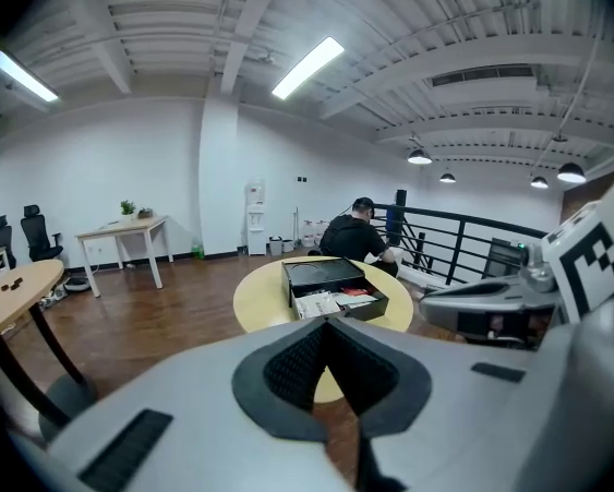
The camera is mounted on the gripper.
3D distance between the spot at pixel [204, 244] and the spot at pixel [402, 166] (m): 5.8
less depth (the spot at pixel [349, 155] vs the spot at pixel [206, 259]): spot at pixel [206, 259]
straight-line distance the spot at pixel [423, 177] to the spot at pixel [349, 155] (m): 3.6
